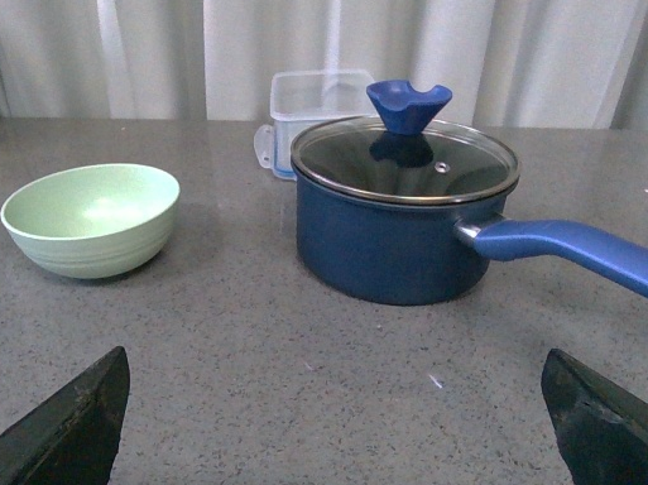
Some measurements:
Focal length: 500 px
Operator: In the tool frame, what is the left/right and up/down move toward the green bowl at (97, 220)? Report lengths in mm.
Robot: 175 left and 132 down
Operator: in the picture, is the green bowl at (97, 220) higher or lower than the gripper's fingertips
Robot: higher
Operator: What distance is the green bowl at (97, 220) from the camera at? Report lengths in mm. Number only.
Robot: 446
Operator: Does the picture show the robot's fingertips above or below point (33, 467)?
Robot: above
